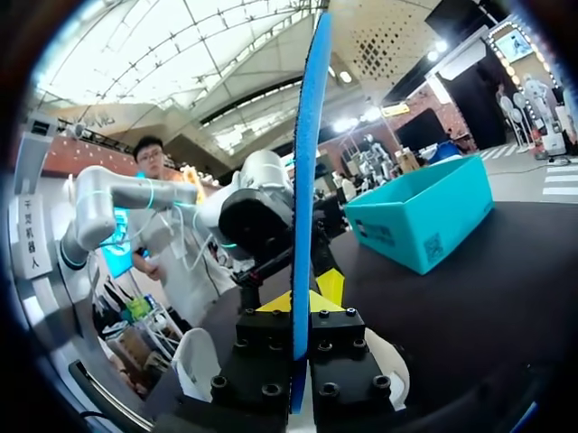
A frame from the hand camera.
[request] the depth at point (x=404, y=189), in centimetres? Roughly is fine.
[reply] About 64 cm.
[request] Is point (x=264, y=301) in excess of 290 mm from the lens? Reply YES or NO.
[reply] YES.
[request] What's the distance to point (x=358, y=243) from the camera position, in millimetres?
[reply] About 636 mm.
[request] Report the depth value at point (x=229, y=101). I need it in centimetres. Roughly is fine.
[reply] About 468 cm.
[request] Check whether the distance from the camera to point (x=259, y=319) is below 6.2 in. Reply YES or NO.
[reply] YES.
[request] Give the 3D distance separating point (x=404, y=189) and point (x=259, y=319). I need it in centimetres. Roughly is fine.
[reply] About 71 cm.
